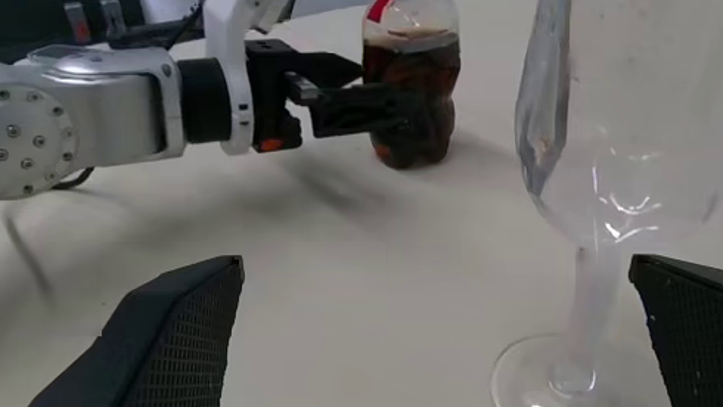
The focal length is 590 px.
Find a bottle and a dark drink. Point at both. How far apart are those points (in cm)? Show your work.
Bottle: pixel (409, 25), depth ~ 37.1 cm
Dark drink: pixel (416, 59), depth ~ 37.5 cm
Offset in the image plane ~ 2.1 cm
Depth offset = 37.5 - 37.1 = 0.4 cm
Straight-line distance = sqrt(offset in the image plane**2 + depth offset**2) = sqrt(2.1**2 + 0.4**2) = 2.1 cm
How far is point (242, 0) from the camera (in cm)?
29.6
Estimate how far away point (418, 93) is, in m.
0.380
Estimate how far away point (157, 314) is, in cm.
7.3
